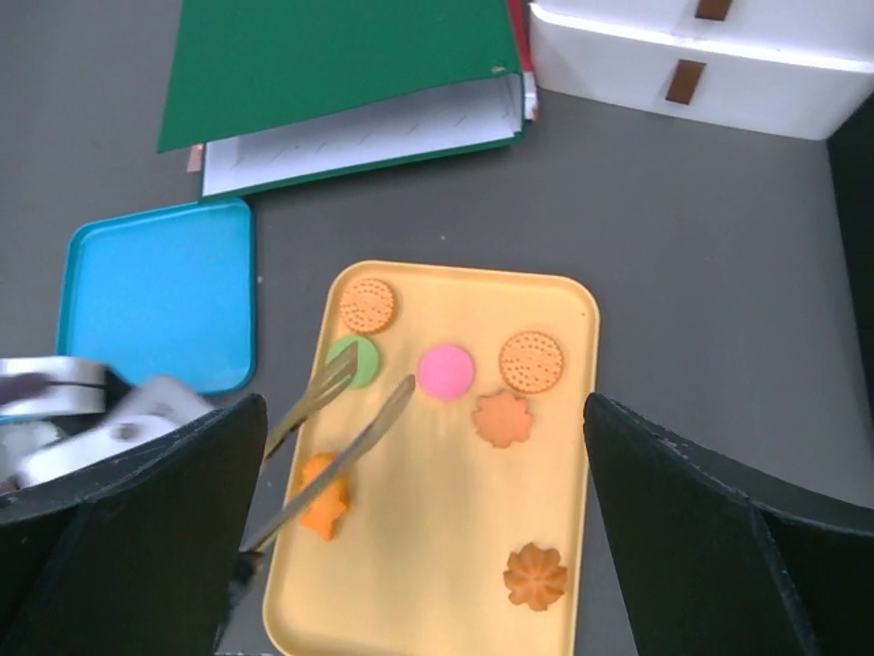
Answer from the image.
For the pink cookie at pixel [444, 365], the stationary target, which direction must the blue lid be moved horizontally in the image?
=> Right
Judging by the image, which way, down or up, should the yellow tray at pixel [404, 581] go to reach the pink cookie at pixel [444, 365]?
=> Up
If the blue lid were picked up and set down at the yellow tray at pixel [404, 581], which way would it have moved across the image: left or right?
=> Right
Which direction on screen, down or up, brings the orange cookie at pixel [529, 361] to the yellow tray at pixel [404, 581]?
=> Down
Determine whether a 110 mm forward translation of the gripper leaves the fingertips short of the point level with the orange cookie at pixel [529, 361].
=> Yes
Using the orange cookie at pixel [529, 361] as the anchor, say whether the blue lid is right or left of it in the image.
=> Left
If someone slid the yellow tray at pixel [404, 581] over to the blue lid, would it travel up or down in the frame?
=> Up
